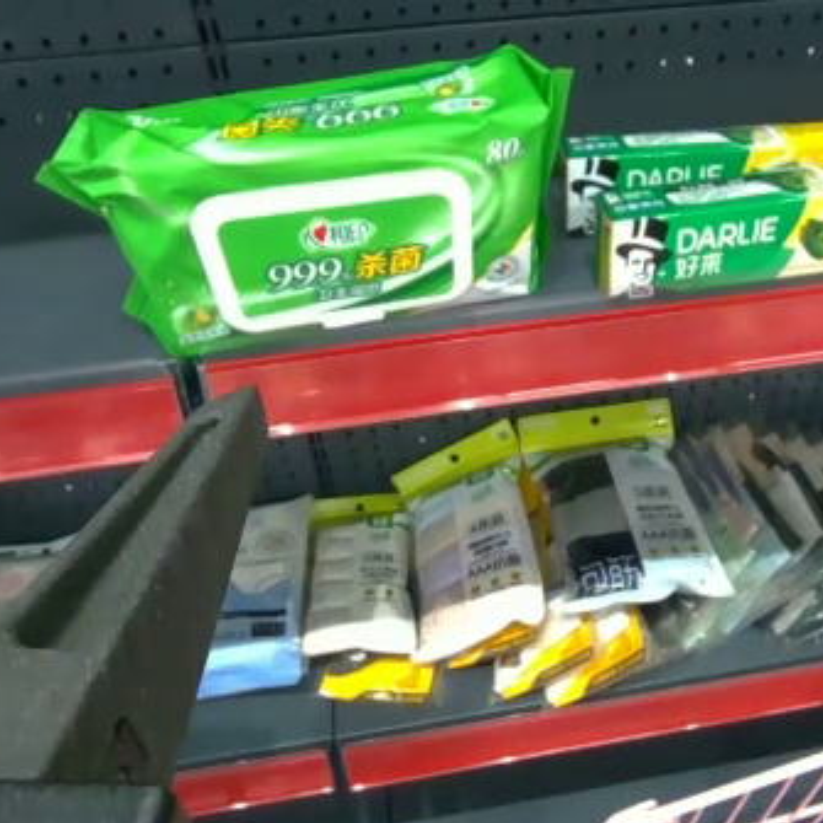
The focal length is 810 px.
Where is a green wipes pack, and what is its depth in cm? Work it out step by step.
Pixel: (327, 205)
Opposite edges: (116, 237), (550, 170)
Span in the image = √((550 - 116)² + (237 - 170)²) = 439 px
Real span ≈ 18.9 cm
Depth = focal length · real span / span in the image = 810 · 18.9 / 439 = 34.9 cm
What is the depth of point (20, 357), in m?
0.394
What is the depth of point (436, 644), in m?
0.815
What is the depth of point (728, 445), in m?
1.022
